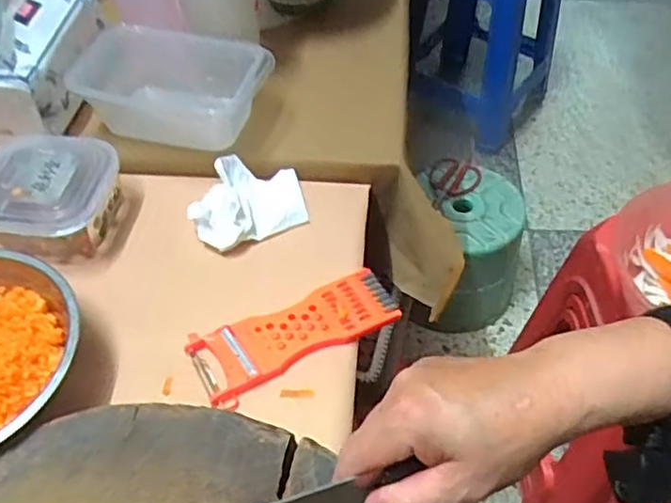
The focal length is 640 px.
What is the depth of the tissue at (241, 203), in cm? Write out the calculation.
Opposite edges: (187, 216), (298, 180)
Real size ≈ 10.6 cm
Size in the image = √((298 − 187)² + (216 − 180)²) = 117 px
Depth = focal length × real size ÷ size in the image = 640 × 10.6 ÷ 117 = 58.0 cm
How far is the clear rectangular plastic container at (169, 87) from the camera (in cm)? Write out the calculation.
Opposite edges: (67, 72), (254, 100)
Real size ≈ 18.4 cm
Size in the image = √((254 − 67)² + (100 − 72)²) = 189 px
Depth = focal length × real size ÷ size in the image = 640 × 18.4 ÷ 189 = 62.3 cm
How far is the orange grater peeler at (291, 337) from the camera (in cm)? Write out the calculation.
Opposite edges: (199, 377), (384, 287)
Real size ≈ 16.6 cm
Size in the image = √((384 − 199)² + (377 − 287)²) = 206 px
Depth = focal length × real size ÷ size in the image = 640 × 16.6 ÷ 206 = 51.6 cm
